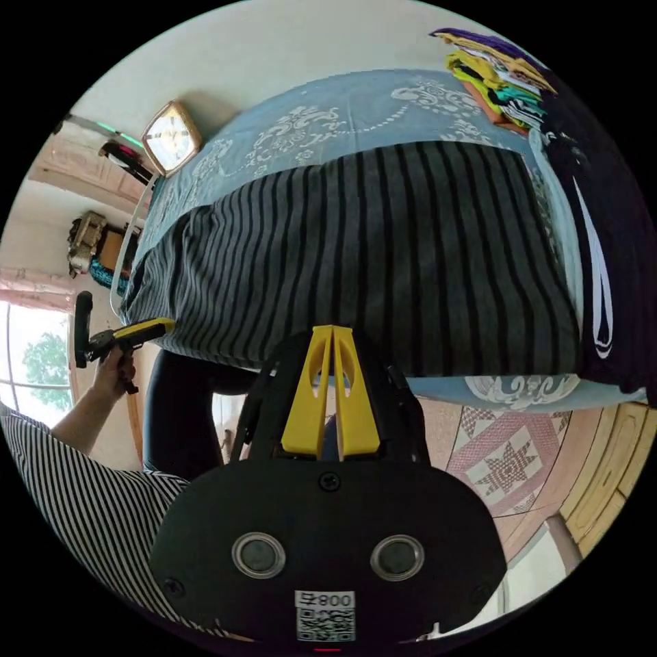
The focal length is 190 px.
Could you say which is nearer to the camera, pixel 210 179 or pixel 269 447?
pixel 269 447

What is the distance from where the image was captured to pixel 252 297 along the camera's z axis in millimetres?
204

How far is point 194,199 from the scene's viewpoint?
1.171ft

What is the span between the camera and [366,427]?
65mm

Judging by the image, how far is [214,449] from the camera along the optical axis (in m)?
0.304

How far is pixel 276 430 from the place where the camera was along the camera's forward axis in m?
0.062

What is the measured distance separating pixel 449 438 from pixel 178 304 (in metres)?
0.854

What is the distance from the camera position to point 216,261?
24.2cm

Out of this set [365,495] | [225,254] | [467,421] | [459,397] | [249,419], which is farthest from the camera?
[467,421]

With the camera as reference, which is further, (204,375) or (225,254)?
(204,375)

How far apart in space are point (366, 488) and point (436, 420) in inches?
27.41

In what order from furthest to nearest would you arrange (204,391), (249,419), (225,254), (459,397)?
(204,391) → (225,254) → (459,397) → (249,419)

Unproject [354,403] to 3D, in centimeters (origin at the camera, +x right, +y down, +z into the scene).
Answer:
(1.0, 2.8, 7.4)

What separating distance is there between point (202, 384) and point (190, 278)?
21.2 cm

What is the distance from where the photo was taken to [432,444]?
56.8 centimetres

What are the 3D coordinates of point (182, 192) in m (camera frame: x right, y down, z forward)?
(-0.483, -0.462, 0.407)

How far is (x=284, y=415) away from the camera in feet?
0.222

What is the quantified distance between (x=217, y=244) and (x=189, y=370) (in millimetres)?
249

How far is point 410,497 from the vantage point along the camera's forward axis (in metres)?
0.039

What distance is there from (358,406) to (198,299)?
29.7cm

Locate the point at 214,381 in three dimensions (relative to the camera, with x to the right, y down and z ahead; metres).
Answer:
(-0.254, 0.102, 0.369)

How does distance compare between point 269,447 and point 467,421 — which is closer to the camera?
point 269,447

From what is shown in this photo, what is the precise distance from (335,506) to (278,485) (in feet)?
0.054
